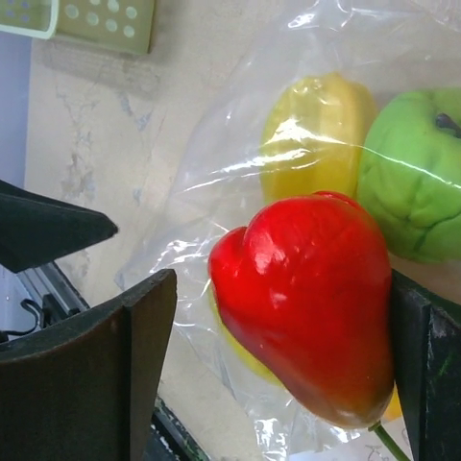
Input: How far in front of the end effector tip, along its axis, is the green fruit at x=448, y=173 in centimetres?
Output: About 0.9 cm
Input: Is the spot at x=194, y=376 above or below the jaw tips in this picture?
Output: Below
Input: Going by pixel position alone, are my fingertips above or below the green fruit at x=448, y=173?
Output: Below
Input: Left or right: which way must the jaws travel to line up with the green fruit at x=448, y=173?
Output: Right
